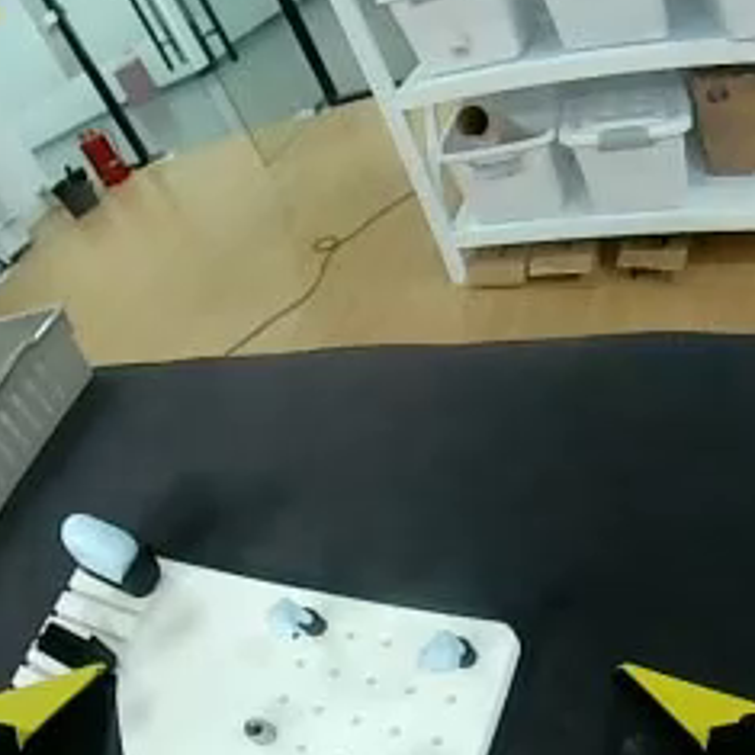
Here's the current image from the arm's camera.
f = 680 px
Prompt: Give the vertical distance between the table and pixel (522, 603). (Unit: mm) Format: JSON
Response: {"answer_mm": 0}

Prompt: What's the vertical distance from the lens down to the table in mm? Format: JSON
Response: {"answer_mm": 272}

